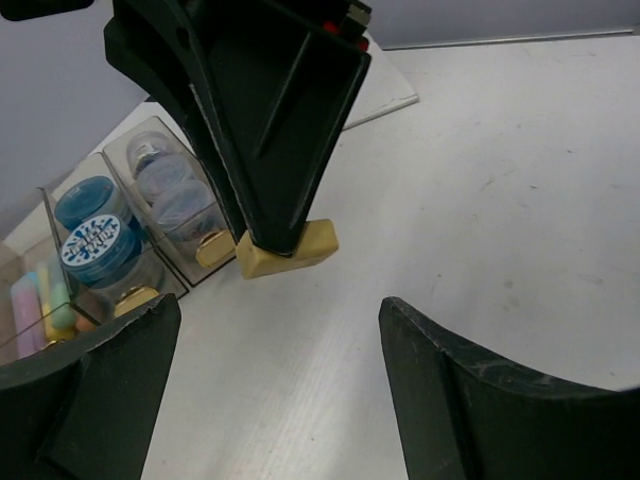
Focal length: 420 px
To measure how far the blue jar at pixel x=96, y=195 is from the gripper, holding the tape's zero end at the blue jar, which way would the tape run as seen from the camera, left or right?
Right.
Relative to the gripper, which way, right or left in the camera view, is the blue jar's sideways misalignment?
Left.
